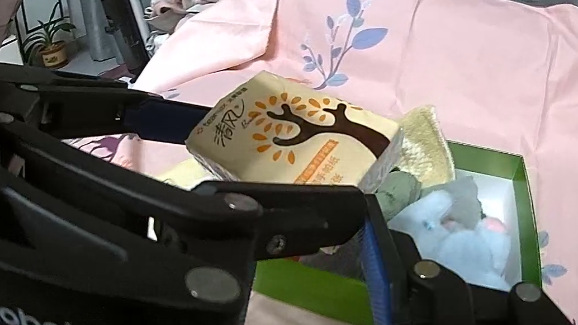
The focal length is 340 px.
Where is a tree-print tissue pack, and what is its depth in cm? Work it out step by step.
Position in the image: (271, 131)
Edge pixels: (201, 122), (401, 139)
Apparent span = √((401 - 201)² + (139 - 122)²) = 201 px
True span ≈ 7.8 cm
Distance = focal length · true span / apparent span = 340 · 7.8 / 201 = 13.2 cm
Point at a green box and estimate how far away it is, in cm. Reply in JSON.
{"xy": [337, 297], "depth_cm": 22.3}
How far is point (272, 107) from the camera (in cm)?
13.3
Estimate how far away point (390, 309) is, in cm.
6.7
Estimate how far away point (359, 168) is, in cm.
11.1
